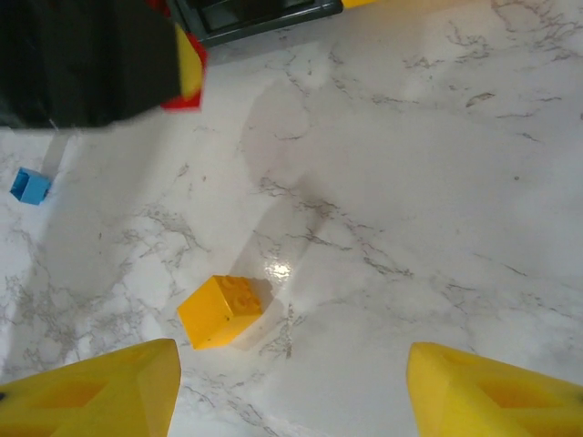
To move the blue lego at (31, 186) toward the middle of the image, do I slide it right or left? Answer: Right.
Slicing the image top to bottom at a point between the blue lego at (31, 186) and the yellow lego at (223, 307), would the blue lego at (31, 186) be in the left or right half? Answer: Left.
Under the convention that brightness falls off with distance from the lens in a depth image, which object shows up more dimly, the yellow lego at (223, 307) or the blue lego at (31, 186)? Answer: The blue lego.
